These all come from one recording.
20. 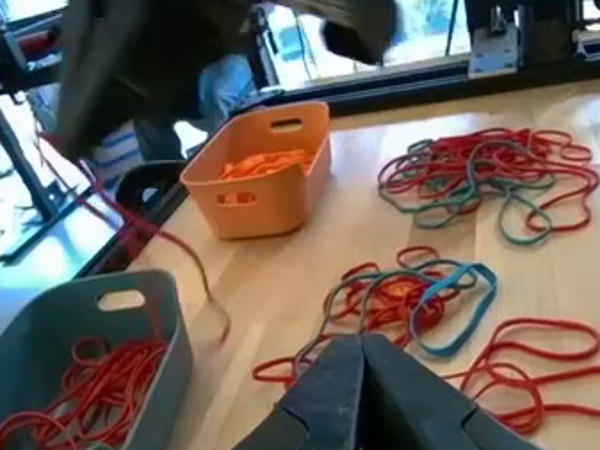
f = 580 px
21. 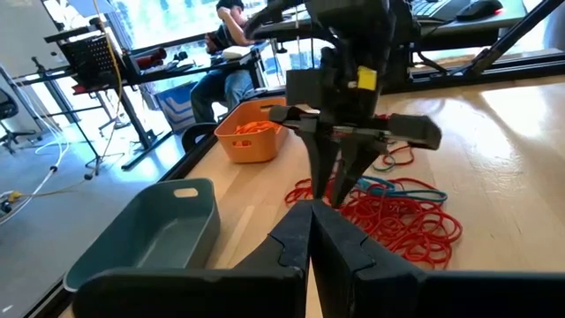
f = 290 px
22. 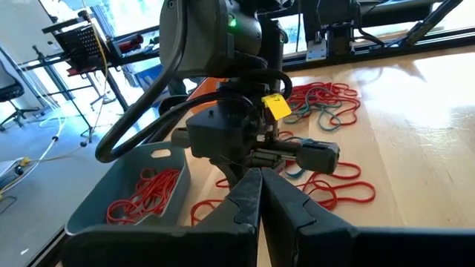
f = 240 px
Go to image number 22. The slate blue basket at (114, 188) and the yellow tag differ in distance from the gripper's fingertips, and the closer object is the yellow tag.
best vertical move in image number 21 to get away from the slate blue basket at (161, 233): up
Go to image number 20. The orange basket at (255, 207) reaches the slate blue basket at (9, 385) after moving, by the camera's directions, 5.2 in to the left, 4.5 in down and 4.7 in back.
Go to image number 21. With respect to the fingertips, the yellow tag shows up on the right side of the frame.
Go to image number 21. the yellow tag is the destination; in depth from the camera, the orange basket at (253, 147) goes closer
